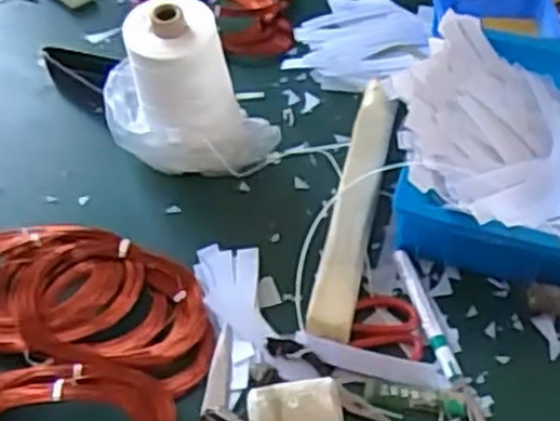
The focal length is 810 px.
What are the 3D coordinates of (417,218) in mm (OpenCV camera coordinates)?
(123, 7, 713)

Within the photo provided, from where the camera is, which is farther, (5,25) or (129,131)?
(5,25)

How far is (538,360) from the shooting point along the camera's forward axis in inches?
27.30

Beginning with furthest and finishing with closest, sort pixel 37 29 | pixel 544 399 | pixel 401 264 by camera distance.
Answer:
pixel 37 29 > pixel 401 264 > pixel 544 399

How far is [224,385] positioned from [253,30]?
0.449 metres

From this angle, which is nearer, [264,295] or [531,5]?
[264,295]

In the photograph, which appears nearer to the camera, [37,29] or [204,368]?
[204,368]

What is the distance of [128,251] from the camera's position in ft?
2.453

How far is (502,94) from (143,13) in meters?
0.355

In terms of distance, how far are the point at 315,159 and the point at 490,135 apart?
19.0 cm

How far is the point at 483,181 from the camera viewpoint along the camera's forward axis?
72.7cm

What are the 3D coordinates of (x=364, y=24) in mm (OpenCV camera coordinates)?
(104, -226, 981)

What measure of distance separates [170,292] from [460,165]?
28.7 cm

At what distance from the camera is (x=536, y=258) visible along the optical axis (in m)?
0.699

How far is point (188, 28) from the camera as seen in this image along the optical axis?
0.737 m

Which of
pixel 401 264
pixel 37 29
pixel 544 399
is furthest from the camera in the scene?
pixel 37 29

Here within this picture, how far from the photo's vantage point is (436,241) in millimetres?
735

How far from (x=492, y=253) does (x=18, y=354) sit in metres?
0.420

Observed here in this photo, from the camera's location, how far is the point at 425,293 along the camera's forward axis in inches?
29.21

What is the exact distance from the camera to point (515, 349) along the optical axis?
70.8cm

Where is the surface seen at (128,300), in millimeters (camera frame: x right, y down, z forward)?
(-134, 81, 742)

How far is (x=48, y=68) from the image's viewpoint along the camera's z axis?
90.9 centimetres

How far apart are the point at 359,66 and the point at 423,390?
0.407m
